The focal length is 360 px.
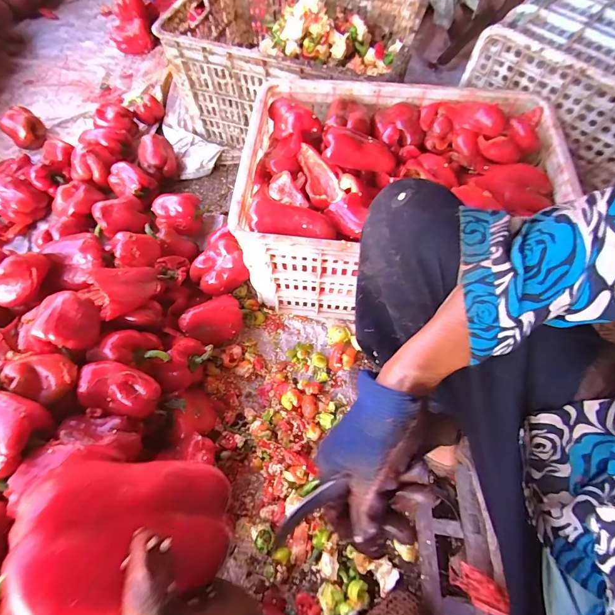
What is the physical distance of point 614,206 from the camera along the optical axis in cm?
25.9

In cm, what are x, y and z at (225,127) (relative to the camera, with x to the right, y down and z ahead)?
(-21.2, -46.7, 89.1)

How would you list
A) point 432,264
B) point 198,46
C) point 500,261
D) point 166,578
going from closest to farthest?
point 166,578
point 500,261
point 432,264
point 198,46

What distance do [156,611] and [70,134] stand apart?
1.164 m

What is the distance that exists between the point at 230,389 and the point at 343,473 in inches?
17.32

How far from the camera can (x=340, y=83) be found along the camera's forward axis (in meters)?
0.623

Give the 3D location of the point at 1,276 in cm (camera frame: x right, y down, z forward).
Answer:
(-50.6, -5.3, 58.0)

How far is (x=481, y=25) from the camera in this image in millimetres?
1134

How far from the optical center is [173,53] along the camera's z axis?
2.430ft

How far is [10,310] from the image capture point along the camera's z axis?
64.0 cm

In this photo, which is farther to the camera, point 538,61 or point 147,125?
point 147,125

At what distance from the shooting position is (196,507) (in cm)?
25.6

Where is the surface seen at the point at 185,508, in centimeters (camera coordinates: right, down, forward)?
(-8.3, 13.5, 25.0)

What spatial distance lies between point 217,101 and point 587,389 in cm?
89.0

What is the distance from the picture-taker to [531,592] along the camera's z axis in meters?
0.303

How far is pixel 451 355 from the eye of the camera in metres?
0.291

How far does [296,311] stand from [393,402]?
1.570 feet

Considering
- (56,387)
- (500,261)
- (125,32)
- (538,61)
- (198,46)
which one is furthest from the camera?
(125,32)

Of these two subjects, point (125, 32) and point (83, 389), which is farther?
point (125, 32)

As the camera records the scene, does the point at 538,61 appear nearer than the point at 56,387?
No

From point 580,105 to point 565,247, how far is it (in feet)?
1.653

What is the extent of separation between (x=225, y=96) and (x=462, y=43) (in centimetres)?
84.8

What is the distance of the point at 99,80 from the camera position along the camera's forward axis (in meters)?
1.056
